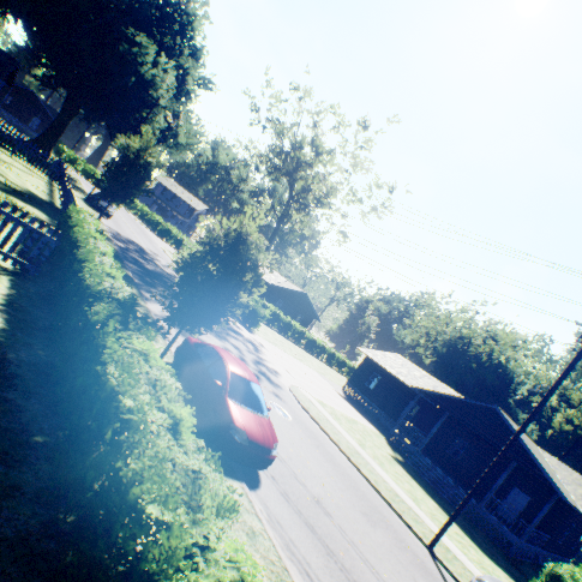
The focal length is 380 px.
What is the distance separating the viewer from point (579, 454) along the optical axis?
2424 inches

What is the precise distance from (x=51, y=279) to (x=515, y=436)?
649 inches

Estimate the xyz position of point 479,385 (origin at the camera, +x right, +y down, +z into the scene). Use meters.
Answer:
(30.56, 15.61, 62.85)

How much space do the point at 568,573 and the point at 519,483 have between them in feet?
49.8

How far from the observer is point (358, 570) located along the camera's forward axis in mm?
8630

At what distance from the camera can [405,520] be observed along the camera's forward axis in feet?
46.4

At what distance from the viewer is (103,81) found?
42.2 metres

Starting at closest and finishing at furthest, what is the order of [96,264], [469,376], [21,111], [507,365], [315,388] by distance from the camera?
1. [96,264]
2. [315,388]
3. [507,365]
4. [469,376]
5. [21,111]

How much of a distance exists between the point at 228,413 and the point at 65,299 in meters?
5.11

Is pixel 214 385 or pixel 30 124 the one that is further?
pixel 30 124

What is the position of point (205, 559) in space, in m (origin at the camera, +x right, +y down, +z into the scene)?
(-0.84, 2.65, 3.64)

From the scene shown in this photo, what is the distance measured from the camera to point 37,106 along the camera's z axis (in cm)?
6697

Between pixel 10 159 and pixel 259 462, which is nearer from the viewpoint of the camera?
pixel 259 462

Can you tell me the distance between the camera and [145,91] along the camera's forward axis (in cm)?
4431

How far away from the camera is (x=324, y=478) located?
12.6 meters

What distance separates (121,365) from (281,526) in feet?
17.0

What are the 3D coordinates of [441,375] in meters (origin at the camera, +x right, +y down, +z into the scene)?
(22.68, 12.92, 58.53)

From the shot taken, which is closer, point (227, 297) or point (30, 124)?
point (227, 297)

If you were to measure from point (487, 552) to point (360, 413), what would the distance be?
15036 mm

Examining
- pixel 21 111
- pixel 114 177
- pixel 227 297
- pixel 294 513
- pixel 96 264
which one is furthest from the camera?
pixel 21 111

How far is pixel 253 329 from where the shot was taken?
1347 inches

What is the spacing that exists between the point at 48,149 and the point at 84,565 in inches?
2193

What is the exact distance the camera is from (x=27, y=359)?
24.1 ft
